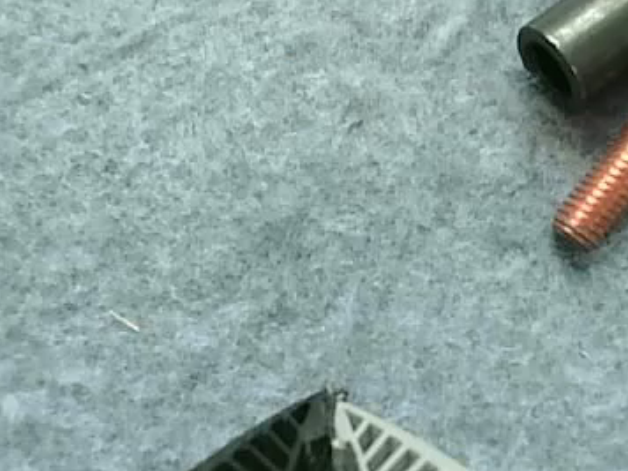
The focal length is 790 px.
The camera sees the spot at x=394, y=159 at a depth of 14.5 cm.
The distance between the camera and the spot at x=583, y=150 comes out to 14.2 cm.
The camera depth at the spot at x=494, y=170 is 14.3 cm.
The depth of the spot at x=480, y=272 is 13.9 cm.
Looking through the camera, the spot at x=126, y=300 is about 14.5 cm away.
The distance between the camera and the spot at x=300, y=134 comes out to 14.8 cm.
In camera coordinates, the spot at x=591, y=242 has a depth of 13.4 cm.
